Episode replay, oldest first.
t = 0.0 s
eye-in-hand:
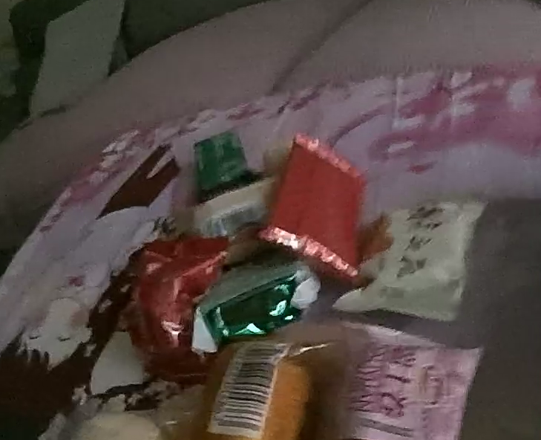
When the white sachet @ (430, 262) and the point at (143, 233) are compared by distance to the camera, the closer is the white sachet @ (430, 262).
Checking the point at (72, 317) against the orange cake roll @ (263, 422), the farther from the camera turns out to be the point at (72, 317).
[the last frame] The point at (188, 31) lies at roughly 111 cm from the camera.
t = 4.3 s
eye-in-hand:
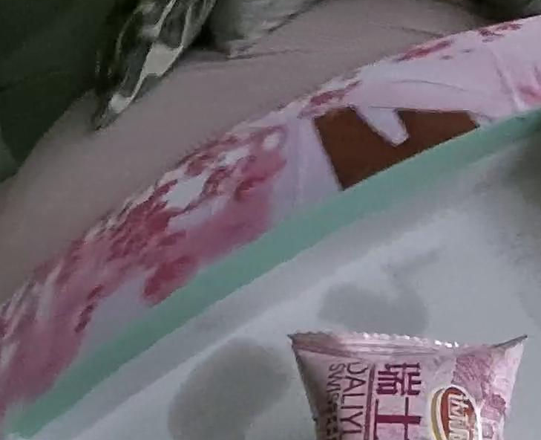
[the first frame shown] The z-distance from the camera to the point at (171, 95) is 74 cm.
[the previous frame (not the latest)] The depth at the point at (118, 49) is 128 cm.
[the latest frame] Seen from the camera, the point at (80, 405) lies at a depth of 18 cm.
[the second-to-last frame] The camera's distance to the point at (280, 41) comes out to 74 cm.
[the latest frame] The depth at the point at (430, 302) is 15 cm.
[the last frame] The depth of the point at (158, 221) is 29 cm.
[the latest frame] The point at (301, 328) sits 17 cm from the camera.
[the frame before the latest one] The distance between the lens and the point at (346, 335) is 20 cm.
